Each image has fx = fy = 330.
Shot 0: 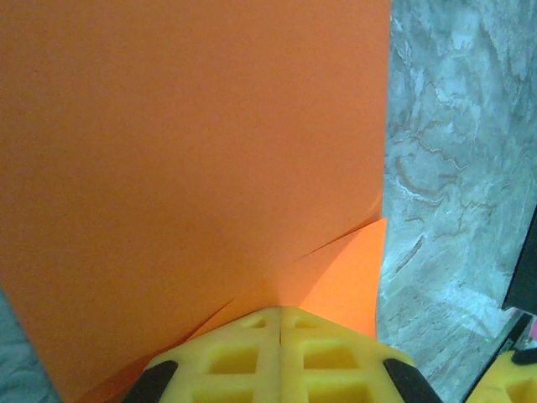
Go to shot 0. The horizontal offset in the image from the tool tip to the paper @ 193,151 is 17 mm to the left.
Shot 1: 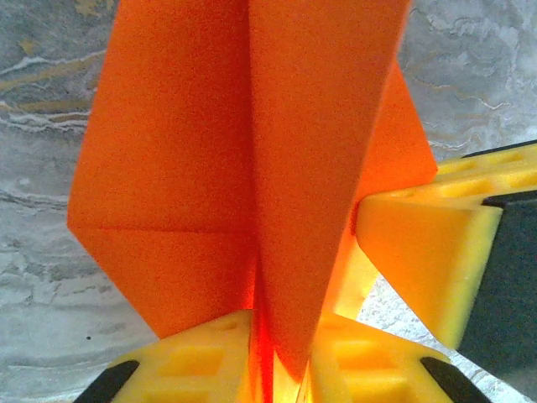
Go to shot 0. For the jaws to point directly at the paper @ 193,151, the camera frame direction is up.
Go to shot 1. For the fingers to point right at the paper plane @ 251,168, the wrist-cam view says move up.
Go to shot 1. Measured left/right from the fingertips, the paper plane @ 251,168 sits 7 mm to the left.
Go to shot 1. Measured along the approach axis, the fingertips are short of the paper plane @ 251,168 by 17 mm.
